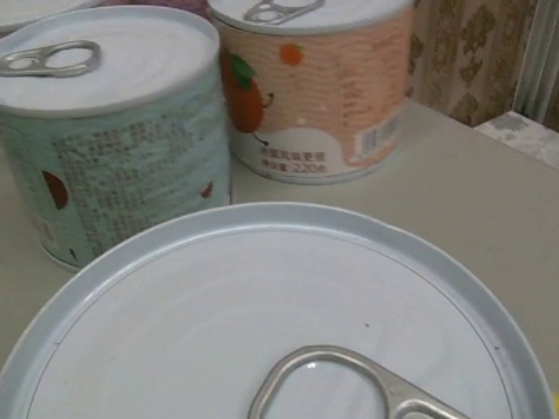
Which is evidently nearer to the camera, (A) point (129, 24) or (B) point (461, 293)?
(B) point (461, 293)

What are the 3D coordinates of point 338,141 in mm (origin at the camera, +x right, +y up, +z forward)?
(21, 25, 197)

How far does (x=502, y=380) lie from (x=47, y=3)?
20.7 centimetres

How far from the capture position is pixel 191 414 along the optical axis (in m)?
0.072

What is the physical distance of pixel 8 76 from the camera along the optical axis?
157 millimetres

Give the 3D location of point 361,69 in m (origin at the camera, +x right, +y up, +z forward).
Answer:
(0.027, 0.047, 0.182)

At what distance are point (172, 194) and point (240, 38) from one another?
0.191ft

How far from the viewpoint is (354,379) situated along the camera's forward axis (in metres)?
0.075

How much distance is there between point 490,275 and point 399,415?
10.9 cm

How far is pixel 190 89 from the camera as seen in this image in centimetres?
15.1

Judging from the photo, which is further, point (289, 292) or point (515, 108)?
point (515, 108)

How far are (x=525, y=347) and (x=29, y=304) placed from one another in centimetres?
14.6

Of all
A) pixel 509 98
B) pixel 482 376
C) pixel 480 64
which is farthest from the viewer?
pixel 509 98

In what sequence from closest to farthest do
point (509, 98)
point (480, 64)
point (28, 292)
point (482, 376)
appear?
point (482, 376)
point (28, 292)
point (480, 64)
point (509, 98)

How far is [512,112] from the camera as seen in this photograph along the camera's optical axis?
2.997 feet

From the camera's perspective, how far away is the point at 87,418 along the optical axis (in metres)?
0.071

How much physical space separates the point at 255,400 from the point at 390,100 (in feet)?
0.490

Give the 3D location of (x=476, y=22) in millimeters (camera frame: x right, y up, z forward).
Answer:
(282, 267, 781)

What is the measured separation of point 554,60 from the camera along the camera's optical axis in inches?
34.58

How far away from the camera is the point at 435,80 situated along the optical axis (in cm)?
79.7

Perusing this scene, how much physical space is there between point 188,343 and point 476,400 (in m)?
0.042

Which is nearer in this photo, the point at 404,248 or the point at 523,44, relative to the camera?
the point at 404,248

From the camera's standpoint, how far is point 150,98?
0.466ft
